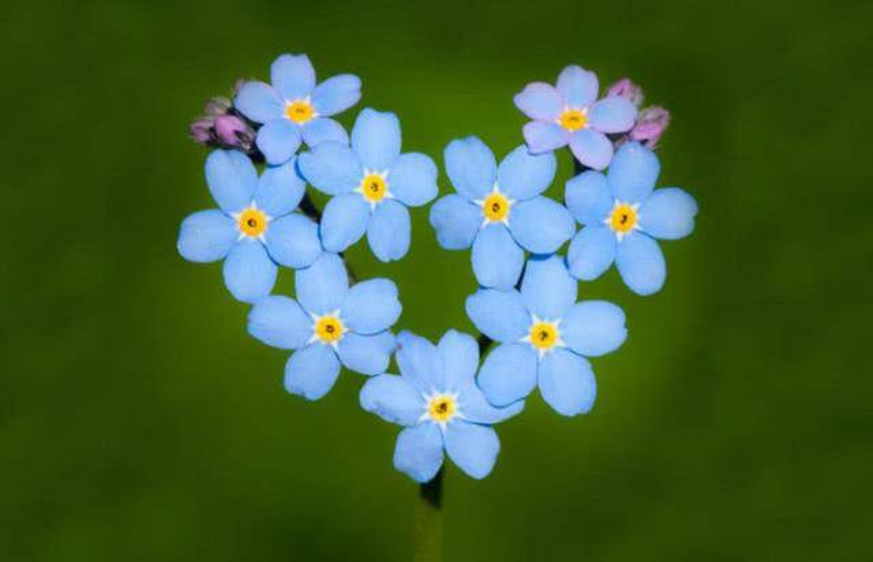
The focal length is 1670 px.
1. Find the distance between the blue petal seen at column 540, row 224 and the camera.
8.4 cm
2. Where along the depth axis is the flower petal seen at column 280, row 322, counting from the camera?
8.4 cm
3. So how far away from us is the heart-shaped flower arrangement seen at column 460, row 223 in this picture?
8.4 cm
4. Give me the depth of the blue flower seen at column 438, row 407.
8.3 cm
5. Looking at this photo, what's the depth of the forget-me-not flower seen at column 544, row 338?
8.4 cm
